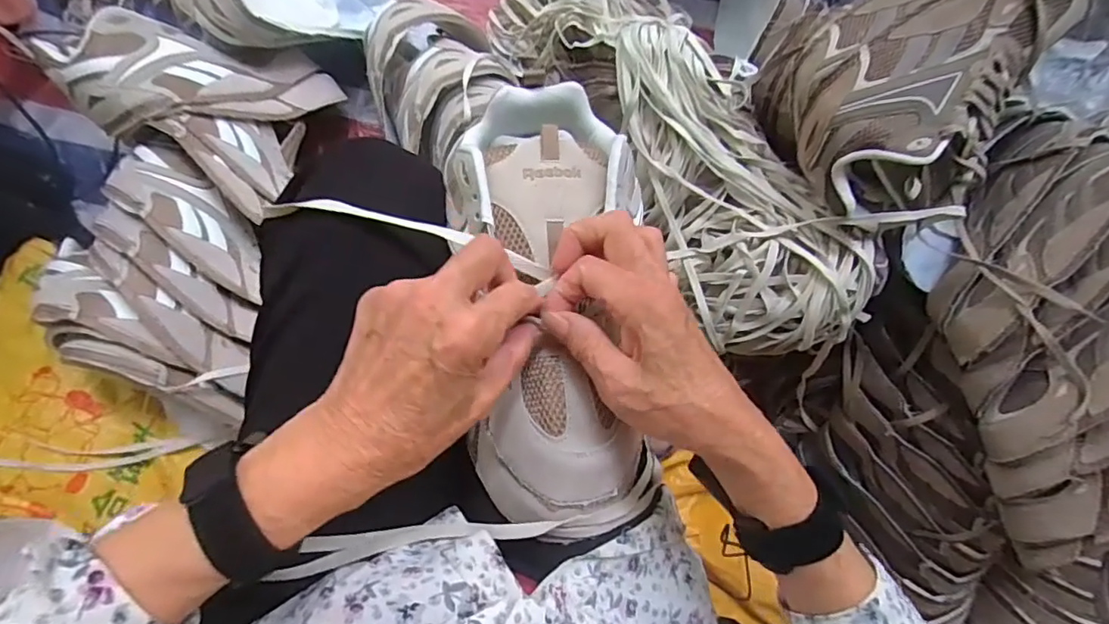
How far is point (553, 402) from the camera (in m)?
0.319
